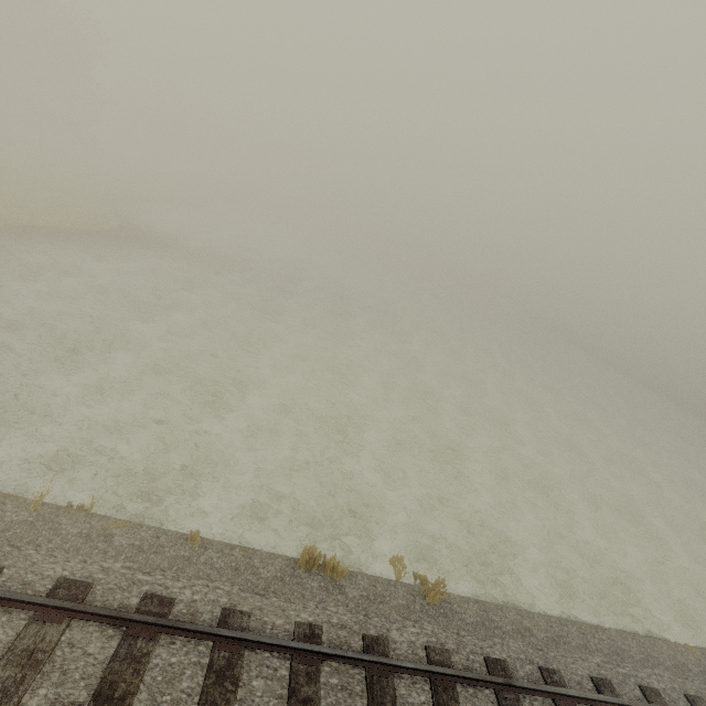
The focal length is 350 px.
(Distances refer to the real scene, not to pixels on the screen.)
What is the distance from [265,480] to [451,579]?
21.2 ft

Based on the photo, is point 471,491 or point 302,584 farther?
point 471,491

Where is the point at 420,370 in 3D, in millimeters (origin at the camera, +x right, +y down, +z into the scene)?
(4778, 1204, 24859)

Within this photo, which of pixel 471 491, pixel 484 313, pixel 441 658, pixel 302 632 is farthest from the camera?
pixel 484 313

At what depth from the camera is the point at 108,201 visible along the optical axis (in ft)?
105

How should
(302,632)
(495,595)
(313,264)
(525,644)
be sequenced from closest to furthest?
(302,632) → (525,644) → (495,595) → (313,264)

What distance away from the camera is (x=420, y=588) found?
8820 millimetres

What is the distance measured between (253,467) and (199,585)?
484 centimetres

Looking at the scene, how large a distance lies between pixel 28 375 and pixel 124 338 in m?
3.95

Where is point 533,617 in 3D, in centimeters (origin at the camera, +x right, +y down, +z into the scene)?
(474, 694, 927)

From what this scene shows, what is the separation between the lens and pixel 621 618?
11812 mm

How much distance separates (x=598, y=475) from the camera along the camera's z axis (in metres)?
20.8

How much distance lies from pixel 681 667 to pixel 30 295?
2547 cm

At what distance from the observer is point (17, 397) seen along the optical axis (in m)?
10.4

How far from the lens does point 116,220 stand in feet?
84.0

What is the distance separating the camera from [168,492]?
972cm

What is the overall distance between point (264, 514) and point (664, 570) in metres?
17.2

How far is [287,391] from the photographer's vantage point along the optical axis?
16.4 meters

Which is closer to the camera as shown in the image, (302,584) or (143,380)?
(302,584)

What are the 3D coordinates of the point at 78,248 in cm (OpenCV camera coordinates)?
(-1592, -605, 2050)

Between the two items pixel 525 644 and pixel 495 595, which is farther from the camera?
pixel 495 595

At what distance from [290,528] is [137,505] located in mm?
4062
